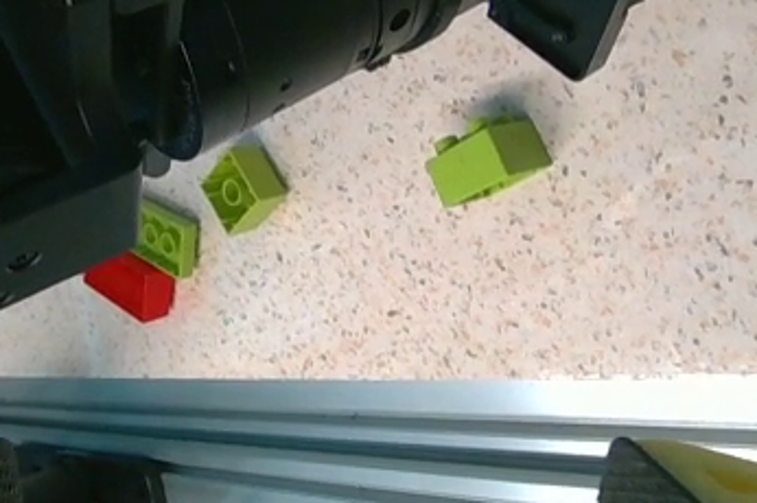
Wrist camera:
> If you index the photo as a matrix with rows counted from the top, does the green brick seen at (169, 235) sit in an earlier row than the light green lego seen at (499, 154)?
No
> In the camera's view, would moving the gripper a little to the right bring it sideways nearer to the light green lego seen at (499, 154)?
Yes
> Trimming the picture strip by strip from its top, does the red lego seen at (130, 283) survive longer than the light green lego seen at (499, 154)?
Yes
> Coming at the red lego seen at (130, 283) from the same side as the light green lego seen at (499, 154): is that the right or left in the camera image?
Right
> Sweeping right in the camera image, does the gripper travel toward or away from the green brick seen at (169, 235)?
Away from
